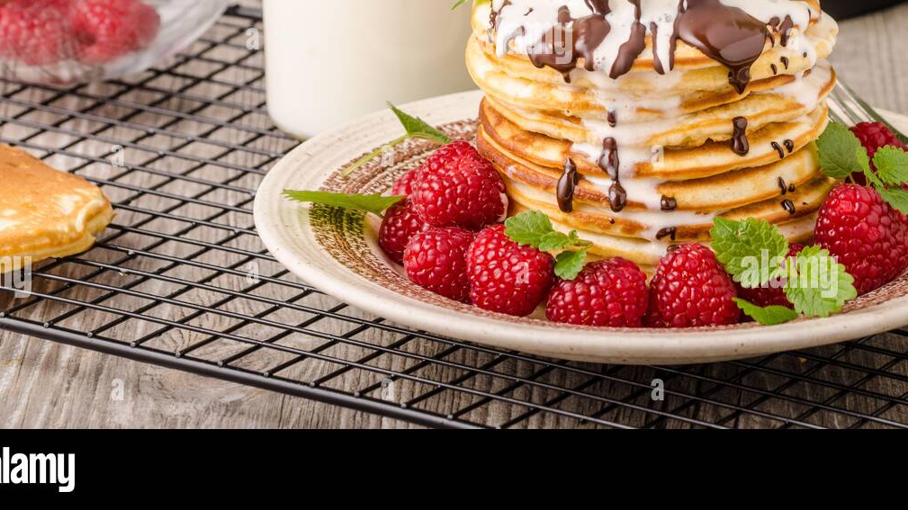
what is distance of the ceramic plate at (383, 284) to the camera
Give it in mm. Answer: The ceramic plate at (383, 284) sits about 551 millimetres away.
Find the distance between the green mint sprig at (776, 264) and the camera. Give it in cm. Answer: Maybe 54.2 centimetres.
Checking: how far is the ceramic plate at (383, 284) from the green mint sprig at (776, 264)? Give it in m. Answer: roughly 0.091 metres
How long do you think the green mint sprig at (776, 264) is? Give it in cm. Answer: It's 3.5 centimetres long.
